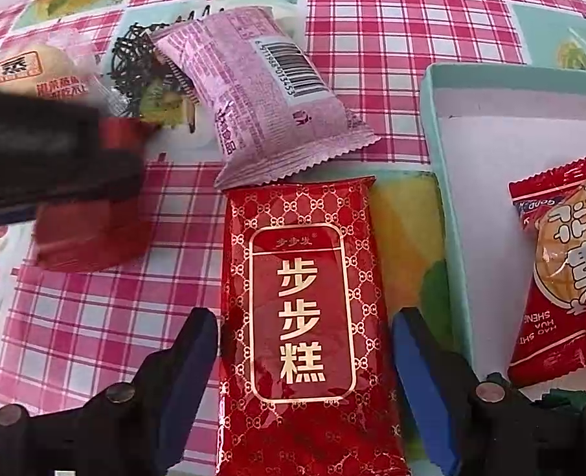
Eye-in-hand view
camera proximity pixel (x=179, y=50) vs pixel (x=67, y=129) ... pixel (x=67, y=129)
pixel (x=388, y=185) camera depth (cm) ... 15.4
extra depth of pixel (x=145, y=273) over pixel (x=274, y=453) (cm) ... 4.9
